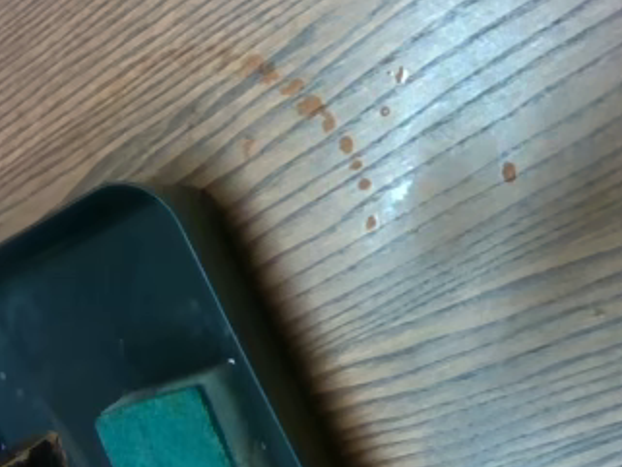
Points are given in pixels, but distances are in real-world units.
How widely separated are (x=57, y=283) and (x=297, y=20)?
0.546 feet

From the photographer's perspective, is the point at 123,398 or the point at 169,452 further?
the point at 123,398

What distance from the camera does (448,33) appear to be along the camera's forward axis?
0.736ft

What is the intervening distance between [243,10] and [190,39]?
26 millimetres

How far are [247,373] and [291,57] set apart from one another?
13.5 centimetres

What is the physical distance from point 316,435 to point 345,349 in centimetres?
3.8

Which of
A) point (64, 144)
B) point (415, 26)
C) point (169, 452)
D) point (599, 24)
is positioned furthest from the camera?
point (64, 144)

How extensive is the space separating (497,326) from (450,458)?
62 mm

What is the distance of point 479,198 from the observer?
0.232 metres

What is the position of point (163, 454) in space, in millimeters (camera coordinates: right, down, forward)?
(-60, 92, 266)

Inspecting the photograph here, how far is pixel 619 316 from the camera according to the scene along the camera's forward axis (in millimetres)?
223

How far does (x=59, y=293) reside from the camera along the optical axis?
1.002 ft

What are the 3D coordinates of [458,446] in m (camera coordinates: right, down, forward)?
(0.062, 0.089, 0.256)

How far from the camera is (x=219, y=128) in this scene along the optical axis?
0.862 feet

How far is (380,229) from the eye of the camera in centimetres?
24.8

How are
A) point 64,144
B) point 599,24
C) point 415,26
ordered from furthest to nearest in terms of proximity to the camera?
point 64,144
point 415,26
point 599,24

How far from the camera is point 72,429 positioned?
1.048ft

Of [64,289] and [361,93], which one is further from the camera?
[64,289]

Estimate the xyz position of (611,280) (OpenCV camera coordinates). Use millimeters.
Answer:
(111, 17, 222)

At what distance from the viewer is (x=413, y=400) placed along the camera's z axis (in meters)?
0.258

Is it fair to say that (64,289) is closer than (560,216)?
No

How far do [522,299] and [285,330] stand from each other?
10.0 centimetres

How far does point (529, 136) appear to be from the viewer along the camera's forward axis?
0.222 m
